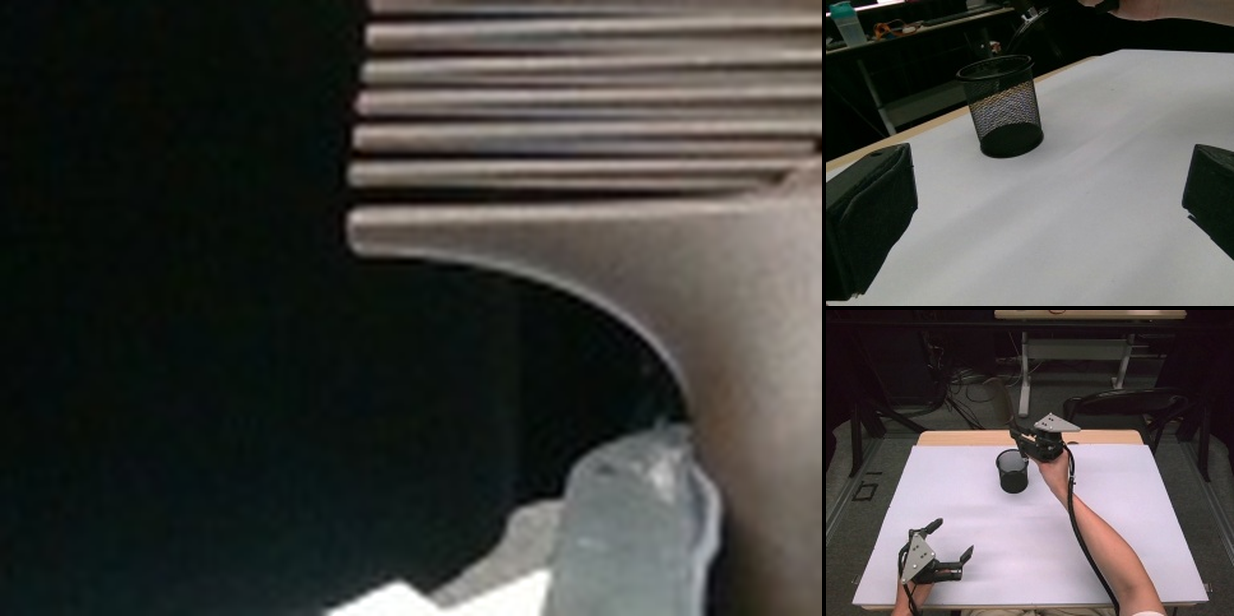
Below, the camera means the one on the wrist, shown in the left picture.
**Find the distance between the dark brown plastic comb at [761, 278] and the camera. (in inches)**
3.2

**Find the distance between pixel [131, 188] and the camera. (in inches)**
22.7

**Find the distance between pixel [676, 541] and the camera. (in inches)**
3.2

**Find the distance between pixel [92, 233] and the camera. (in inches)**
22.7

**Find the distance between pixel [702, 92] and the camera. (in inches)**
3.4

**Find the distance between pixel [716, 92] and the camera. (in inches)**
3.4

